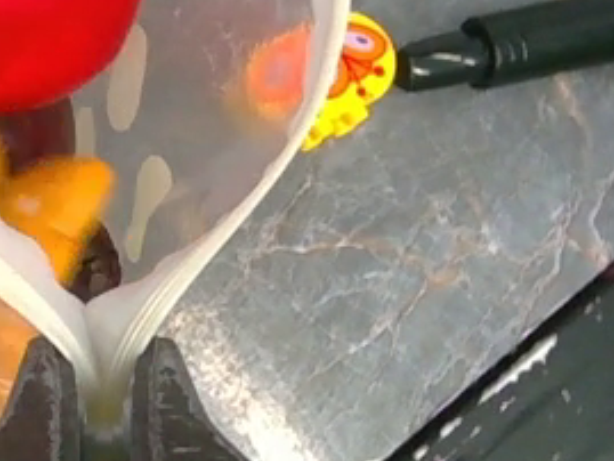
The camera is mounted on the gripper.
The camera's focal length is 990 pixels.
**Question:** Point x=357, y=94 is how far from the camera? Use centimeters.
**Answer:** 39.9 centimeters

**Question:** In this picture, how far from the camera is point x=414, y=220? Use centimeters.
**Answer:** 43.1 centimeters

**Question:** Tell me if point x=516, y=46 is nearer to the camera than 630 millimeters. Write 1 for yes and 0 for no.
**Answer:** 1

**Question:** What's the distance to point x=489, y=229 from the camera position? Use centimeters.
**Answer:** 44.1 centimeters

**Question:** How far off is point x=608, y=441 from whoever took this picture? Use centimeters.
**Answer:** 43.7 centimeters

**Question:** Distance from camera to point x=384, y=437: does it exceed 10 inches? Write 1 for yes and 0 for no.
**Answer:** 1

